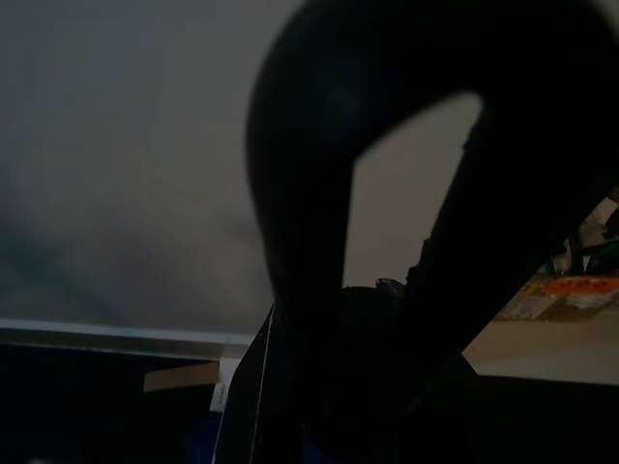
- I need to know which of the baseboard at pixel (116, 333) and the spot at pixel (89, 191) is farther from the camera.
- The baseboard at pixel (116, 333).
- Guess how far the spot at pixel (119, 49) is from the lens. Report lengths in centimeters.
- About 27.0cm.
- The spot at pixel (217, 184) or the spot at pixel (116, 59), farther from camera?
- The spot at pixel (217, 184).
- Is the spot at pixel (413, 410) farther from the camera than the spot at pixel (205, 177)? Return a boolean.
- False
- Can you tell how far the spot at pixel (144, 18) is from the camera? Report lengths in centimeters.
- About 25.2cm.
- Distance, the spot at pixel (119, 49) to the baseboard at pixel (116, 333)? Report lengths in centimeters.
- About 55.0cm.
